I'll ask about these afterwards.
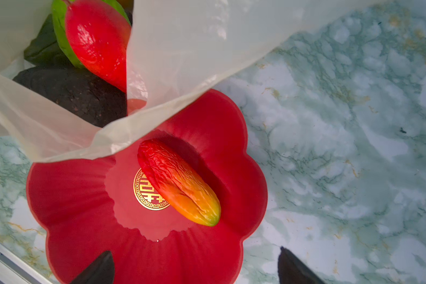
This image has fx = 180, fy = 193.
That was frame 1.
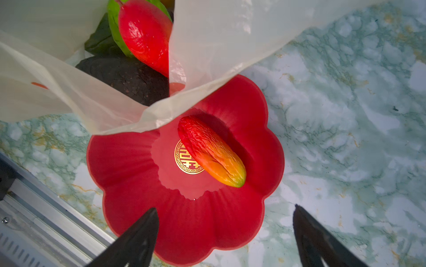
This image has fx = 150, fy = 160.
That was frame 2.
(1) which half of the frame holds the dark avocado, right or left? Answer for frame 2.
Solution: left
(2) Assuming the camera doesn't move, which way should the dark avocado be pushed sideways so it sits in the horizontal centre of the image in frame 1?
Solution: right
